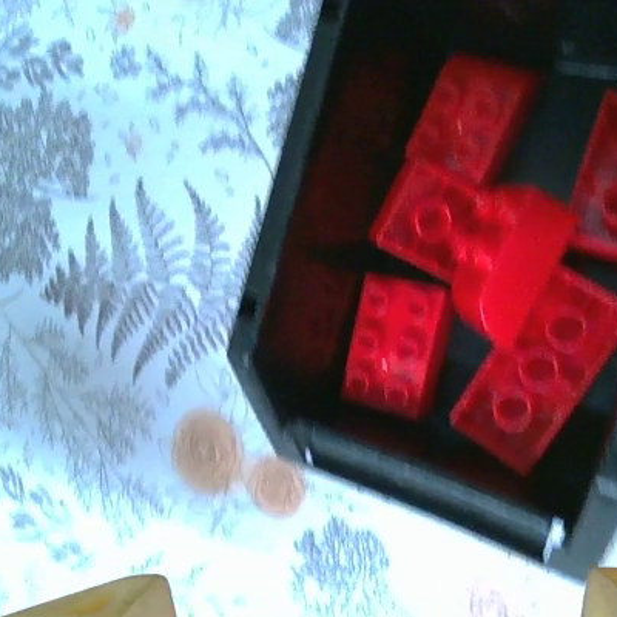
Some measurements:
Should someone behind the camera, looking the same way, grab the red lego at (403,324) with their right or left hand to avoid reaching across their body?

right

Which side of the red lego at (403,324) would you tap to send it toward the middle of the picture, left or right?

right

